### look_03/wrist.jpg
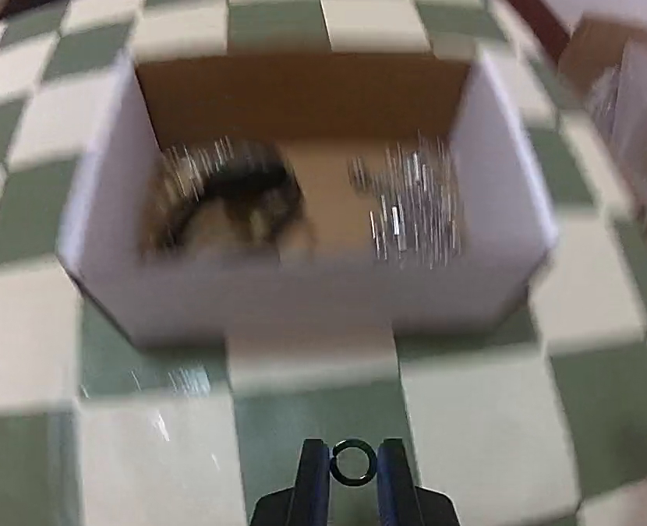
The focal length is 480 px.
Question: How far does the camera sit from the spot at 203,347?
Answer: Depth: 21.2 cm.

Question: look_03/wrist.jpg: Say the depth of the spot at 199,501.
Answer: It's roughly 17.9 cm from the lens.

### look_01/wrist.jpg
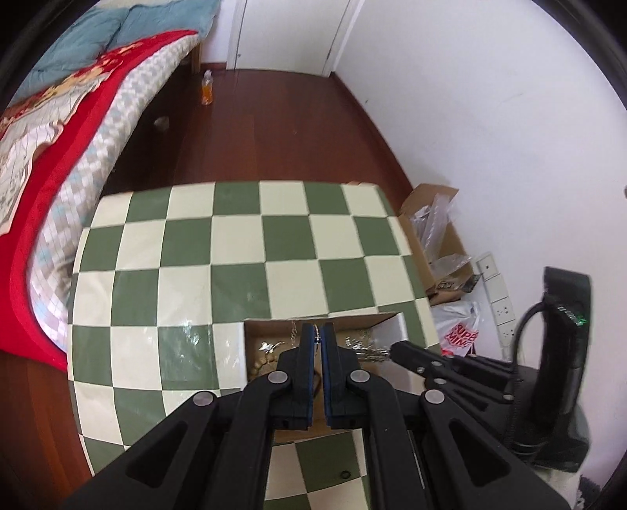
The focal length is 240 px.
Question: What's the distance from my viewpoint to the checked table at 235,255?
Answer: I'd say 31.6 cm.

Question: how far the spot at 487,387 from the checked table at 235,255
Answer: Roughly 31.5 cm.

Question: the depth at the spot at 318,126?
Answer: I'd estimate 127.2 cm.

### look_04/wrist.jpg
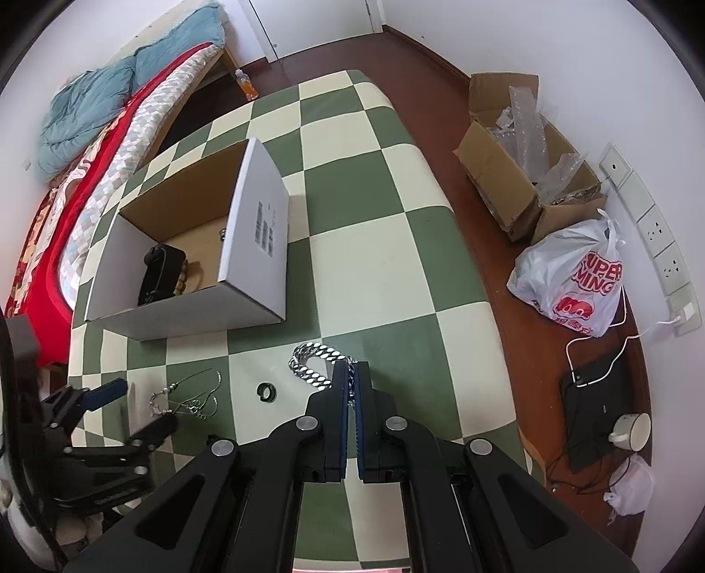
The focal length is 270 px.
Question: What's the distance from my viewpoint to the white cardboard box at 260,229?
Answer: The white cardboard box at 260,229 sits about 16.2 cm away.

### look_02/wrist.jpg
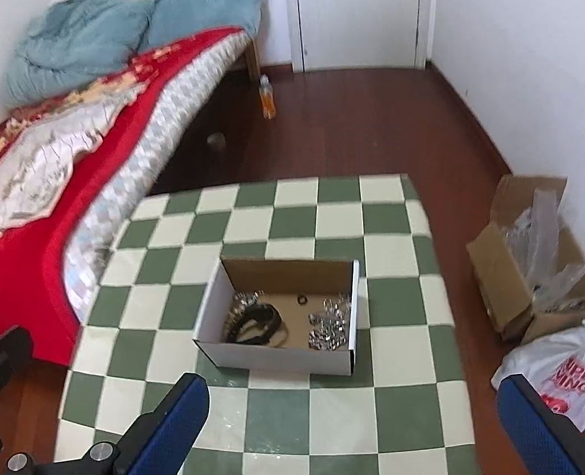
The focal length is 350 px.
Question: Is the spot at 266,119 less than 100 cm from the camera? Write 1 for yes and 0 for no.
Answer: 0

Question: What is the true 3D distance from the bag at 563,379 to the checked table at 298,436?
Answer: The distance is about 60.2 cm.

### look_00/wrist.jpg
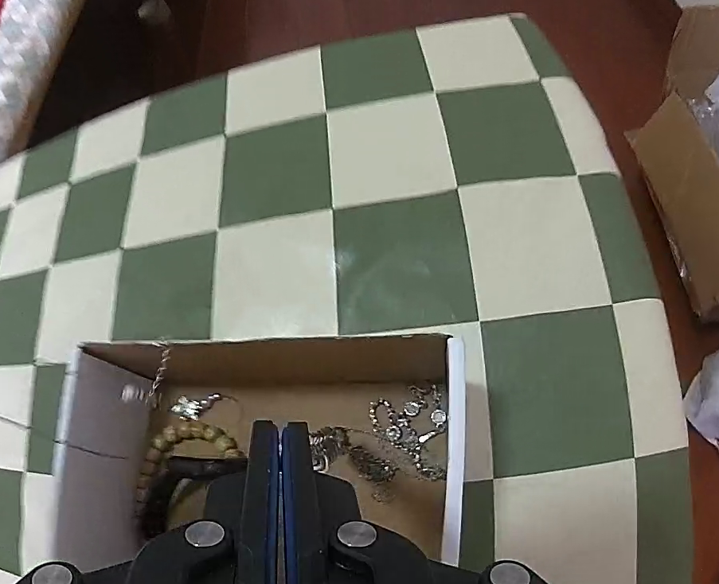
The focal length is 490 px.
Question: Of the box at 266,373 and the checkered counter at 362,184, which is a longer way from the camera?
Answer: Farther: the checkered counter

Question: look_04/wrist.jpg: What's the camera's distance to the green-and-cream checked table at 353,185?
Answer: Estimated at 21.5 cm.

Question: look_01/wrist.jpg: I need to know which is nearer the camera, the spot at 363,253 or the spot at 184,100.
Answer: The spot at 363,253 sits closer.

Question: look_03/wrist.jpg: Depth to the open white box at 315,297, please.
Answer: Somewhere near 18.2 cm.

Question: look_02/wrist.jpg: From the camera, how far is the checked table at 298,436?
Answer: Roughly 34.4 cm from the viewpoint.

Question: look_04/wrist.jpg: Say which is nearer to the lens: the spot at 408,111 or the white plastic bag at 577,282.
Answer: Should be the white plastic bag at 577,282.

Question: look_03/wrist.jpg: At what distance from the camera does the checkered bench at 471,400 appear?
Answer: The checkered bench at 471,400 sits about 20.5 cm away.

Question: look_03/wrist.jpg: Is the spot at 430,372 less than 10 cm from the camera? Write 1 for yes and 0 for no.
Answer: 0

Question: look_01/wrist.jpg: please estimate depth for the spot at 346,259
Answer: The spot at 346,259 sits about 36.2 cm away.

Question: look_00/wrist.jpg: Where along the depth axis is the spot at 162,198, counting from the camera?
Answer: 32.5 cm or so.

